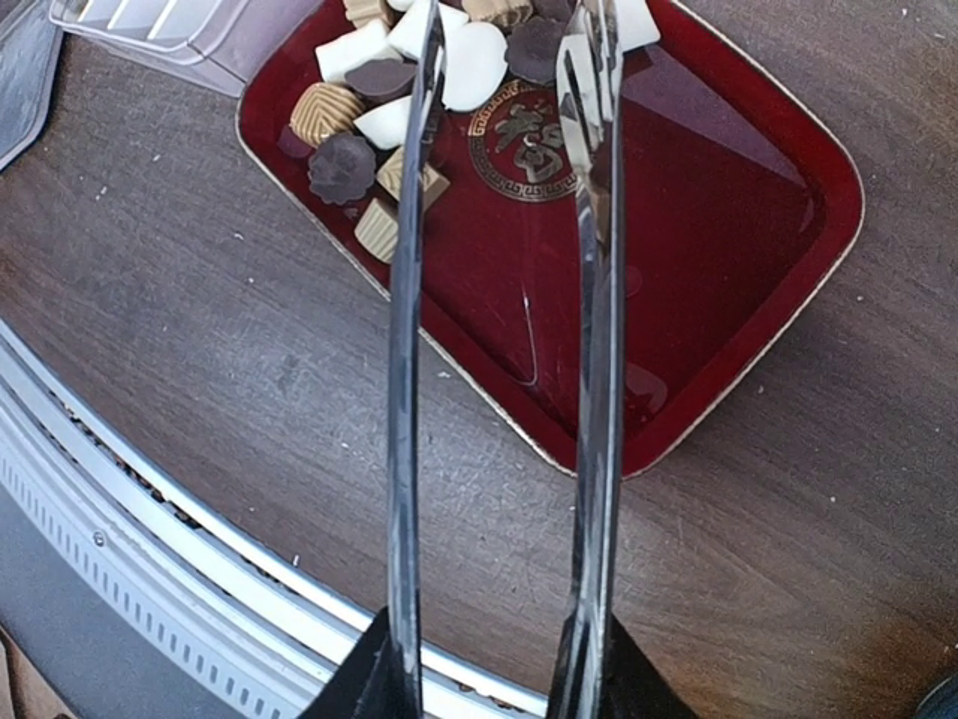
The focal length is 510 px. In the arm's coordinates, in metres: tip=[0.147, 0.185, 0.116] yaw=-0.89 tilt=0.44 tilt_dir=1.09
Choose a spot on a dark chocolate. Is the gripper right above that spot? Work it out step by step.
Dark chocolate: pixel (536, 38)
Where the gripper would land: (543, 487)
Offset right in the image ≈ 0.006 m
Offset up in the image ≈ 0.176 m
Image right, in the arm's axes = (cos(yaw), sin(yaw)) = (cos(-0.89), sin(-0.89)) = (0.629, -0.777)
Image up, in the arm's axes = (-sin(yaw), cos(yaw)) = (0.777, 0.629)
Move = offset right × image right + offset up × image up = 0.006 × (0.629, -0.777) + 0.176 × (0.777, 0.629) = (0.141, 0.106) m
Goal = tip + move = (0.147, 0.185) + (0.141, 0.106) = (0.288, 0.291) m
Distance to move = √(0.141² + 0.106²) = 0.176 m
Lined up (within 0.02 m)? 0.176 ≥ 0.02, so no
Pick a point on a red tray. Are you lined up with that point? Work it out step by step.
Red tray: pixel (743, 190)
Where the gripper would land: (543, 487)
Offset right in the image ≈ 0.084 m
Offset up in the image ≈ 0.118 m
Image right, in the arm's axes = (cos(yaw), sin(yaw)) = (cos(-0.89), sin(-0.89)) = (0.629, -0.777)
Image up, in the arm's axes = (-sin(yaw), cos(yaw)) = (0.777, 0.629)
Move = offset right × image right + offset up × image up = 0.084 × (0.629, -0.777) + 0.118 × (0.777, 0.629) = (0.145, 0.009) m
Goal = tip + move = (0.147, 0.185) + (0.145, 0.009) = (0.292, 0.194) m
Distance to move = √(0.145² + 0.009²) = 0.145 m
Lined up (within 0.02 m)? 0.145 ≥ 0.02, so no
